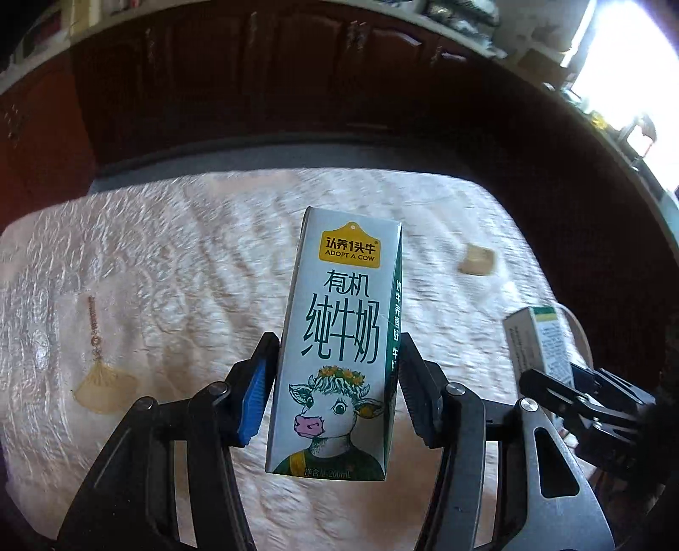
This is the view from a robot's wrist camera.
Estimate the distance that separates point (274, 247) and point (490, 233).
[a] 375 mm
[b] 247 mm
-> [b] 247 mm
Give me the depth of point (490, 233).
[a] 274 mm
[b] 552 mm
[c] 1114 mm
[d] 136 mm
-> [a] 274 mm
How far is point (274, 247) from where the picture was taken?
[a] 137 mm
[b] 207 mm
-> [b] 207 mm
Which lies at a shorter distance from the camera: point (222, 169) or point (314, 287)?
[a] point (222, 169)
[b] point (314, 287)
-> [b] point (314, 287)
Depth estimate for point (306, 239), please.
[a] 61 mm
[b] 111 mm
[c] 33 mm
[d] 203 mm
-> [b] 111 mm
